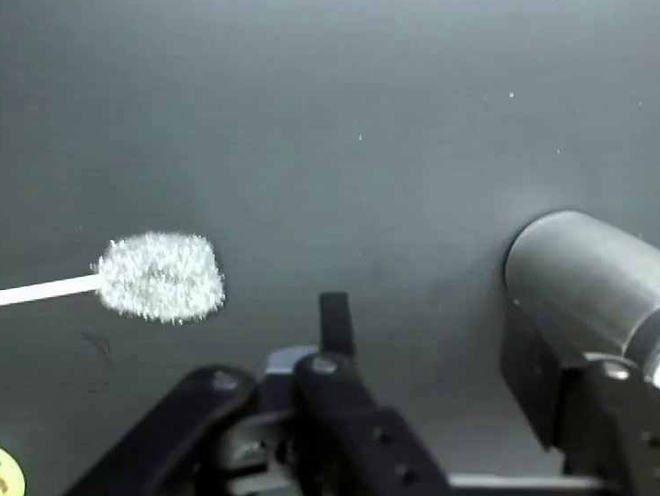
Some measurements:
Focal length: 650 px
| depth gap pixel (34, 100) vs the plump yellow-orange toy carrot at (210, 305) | not in frame |
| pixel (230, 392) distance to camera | 11.4 cm |
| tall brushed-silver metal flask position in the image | (603, 276) |
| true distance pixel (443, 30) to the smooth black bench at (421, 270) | 19.0 cm |
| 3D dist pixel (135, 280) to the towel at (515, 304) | no towel visible |
